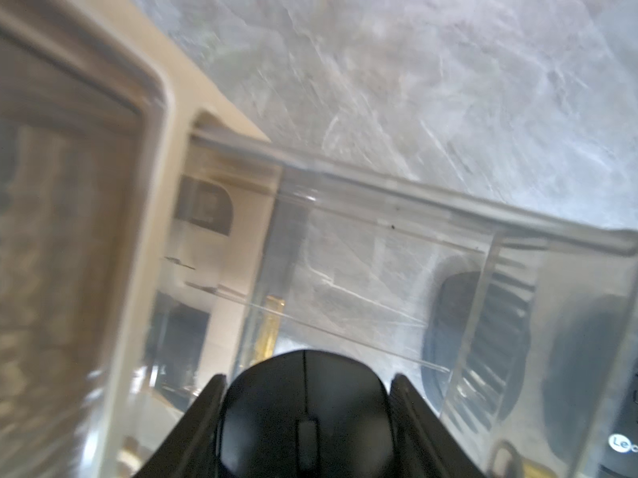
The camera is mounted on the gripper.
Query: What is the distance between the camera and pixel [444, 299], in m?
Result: ~0.208 meters
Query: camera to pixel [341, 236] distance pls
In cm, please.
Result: ~22.0 centimeters
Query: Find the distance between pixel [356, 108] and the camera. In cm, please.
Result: ~21.9 centimeters
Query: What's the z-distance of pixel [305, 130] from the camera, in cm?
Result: ~22.6 centimeters
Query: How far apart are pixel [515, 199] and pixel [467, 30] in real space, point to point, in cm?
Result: ~12.3 centimeters
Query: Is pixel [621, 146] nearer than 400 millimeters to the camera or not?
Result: yes
